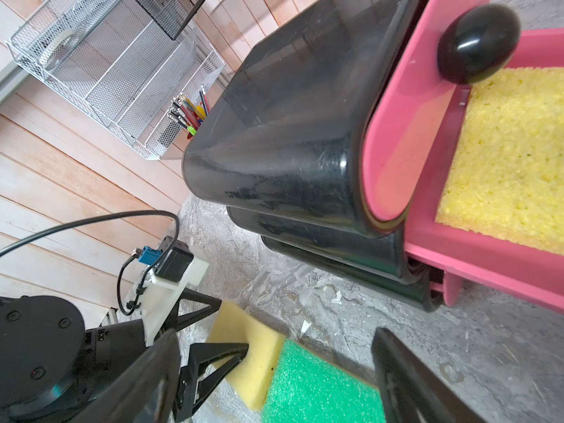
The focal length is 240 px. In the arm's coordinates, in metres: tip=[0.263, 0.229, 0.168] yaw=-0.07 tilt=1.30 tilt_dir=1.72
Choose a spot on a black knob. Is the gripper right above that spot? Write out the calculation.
Black knob: pixel (478, 44)
Where the gripper would land: (406, 395)
Error right in the image: about 0.117 m
Error up in the image: about 0.096 m
Image right, in the arm's axes = (cos(yaw), sin(yaw)) = (cos(-0.07), sin(-0.07)) = (0.998, -0.070)
Image up, in the arm's axes = (-sin(yaw), cos(yaw)) = (0.070, 0.998)
Move = error right * image right + error up * image up = 0.117 * (0.998, -0.070) + 0.096 * (0.070, 0.998) = (0.123, 0.088) m
Target = tip + move = (0.263, 0.229) + (0.123, 0.088) = (0.386, 0.317) m
Distance to move = sqrt(0.123^2 + 0.088^2) = 0.151 m
Lined up (within 0.02 m)? 0.151 >= 0.02, so no
